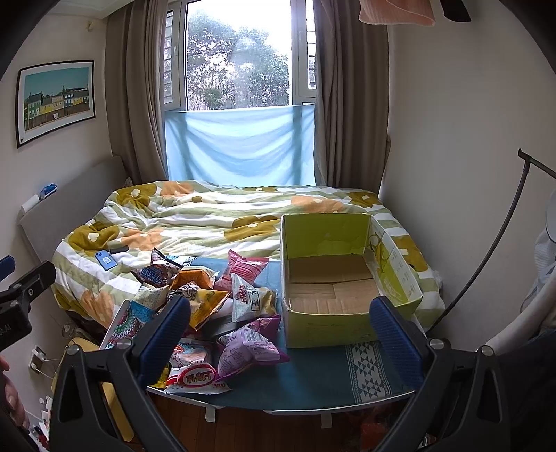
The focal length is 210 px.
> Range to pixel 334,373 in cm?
30.8cm
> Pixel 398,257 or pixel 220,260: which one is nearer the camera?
pixel 398,257
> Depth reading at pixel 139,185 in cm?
119.1cm
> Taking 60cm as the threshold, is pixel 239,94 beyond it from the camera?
yes
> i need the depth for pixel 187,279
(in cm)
44.0cm
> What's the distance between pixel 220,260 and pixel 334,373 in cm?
40.8cm
